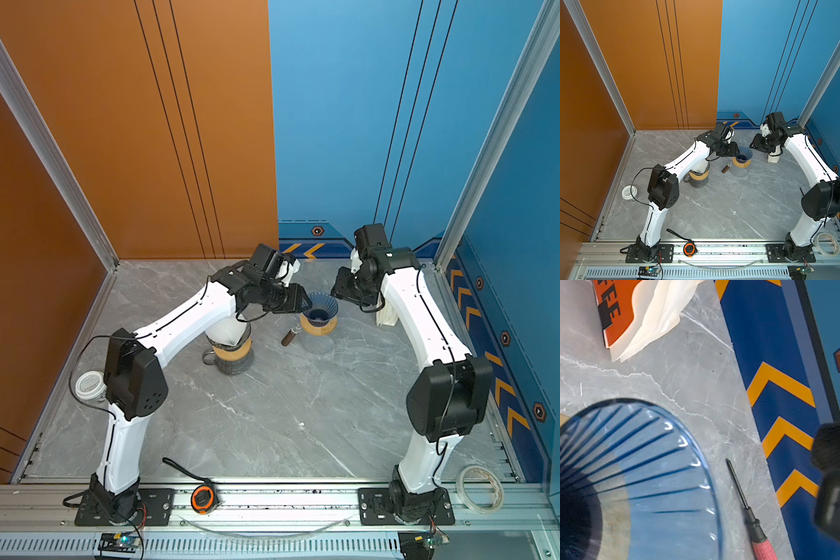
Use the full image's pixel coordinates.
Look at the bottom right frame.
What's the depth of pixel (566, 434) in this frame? 10.1 cm.
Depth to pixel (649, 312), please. 30.5 cm.
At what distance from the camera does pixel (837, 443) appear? 15.5 cm.
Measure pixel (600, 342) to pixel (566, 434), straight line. 26.1 cm.
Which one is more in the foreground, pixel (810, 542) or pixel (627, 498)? Pixel (627, 498).
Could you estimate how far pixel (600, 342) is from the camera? 34.4 cm.
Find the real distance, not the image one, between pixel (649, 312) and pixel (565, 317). 7.9 cm.
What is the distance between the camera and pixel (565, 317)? 31.2 cm.
